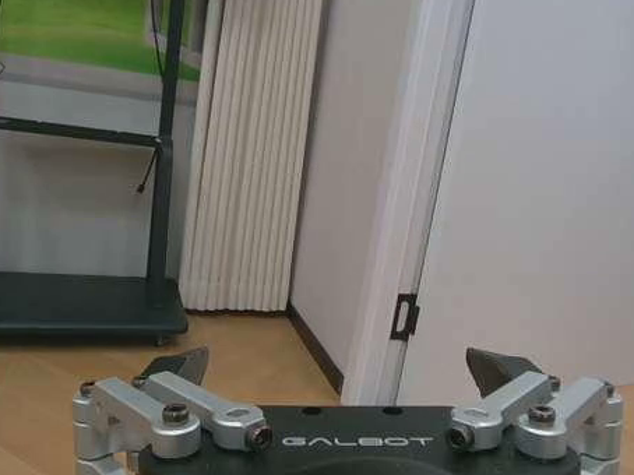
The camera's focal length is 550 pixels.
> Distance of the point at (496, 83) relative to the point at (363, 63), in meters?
0.378 m
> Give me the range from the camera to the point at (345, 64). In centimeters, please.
162.1 cm
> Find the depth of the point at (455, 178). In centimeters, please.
132.0 cm
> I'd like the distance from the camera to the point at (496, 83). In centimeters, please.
129.8 cm
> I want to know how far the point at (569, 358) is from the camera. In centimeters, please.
168.5 cm
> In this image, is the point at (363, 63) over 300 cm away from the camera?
no
